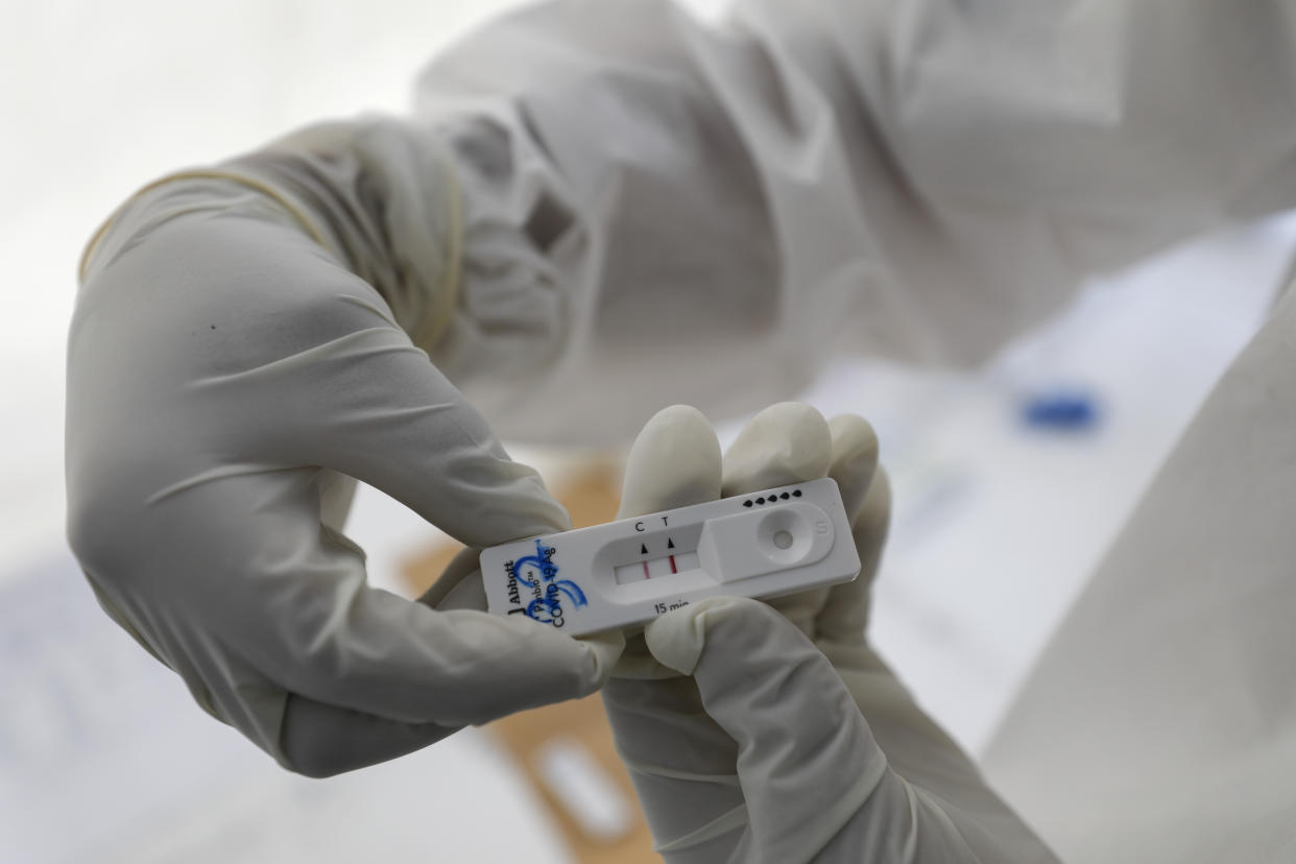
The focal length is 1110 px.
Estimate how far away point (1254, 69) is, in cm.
26.7
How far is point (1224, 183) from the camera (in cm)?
28.9
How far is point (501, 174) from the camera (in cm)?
30.1
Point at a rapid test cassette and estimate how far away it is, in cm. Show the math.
Position in the image: (675, 558)
Edge pixels: (486, 592), (849, 530)
Size in pixels = √((849 - 486)² + (592 - 530)²) = 368 px
Actual size ≈ 6.9 cm
Depth = focal length × actual size / size in pixels = 1110 × 6.9 / 368 = 20.8 cm
